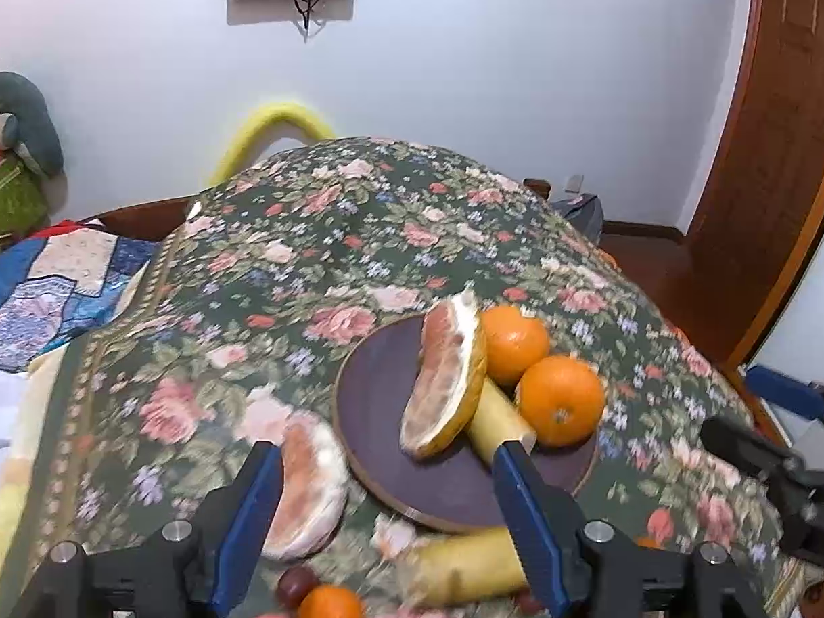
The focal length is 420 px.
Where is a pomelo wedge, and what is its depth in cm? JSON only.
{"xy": [447, 374], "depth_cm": 26.1}
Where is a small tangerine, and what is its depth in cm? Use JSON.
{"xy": [330, 614], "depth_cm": 16.6}
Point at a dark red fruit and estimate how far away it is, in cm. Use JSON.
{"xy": [298, 584], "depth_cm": 18.8}
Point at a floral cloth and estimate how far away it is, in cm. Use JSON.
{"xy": [322, 246], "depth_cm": 47.5}
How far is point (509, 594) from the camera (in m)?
0.20
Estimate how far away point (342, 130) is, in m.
1.35
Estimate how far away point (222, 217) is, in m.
0.59
